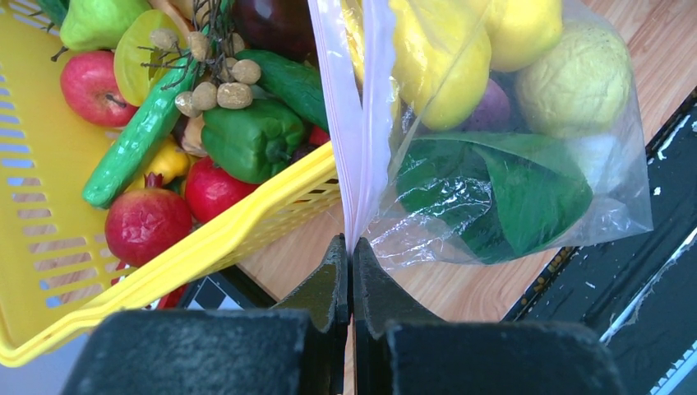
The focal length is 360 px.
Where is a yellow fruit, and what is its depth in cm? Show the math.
Position in the image: (574, 85)
Opposite edges: (546, 54), (614, 120)
Size in the image = sqrt((614 - 546)^2 + (120 - 54)^2) = 95 px
Physical size ≈ 5.7 cm
Distance = focal length * physical size / size in the image = 360 * 5.7 / 95 = 21.6 cm
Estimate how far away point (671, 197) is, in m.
0.32
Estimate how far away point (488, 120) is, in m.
0.21
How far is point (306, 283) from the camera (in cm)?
9.4
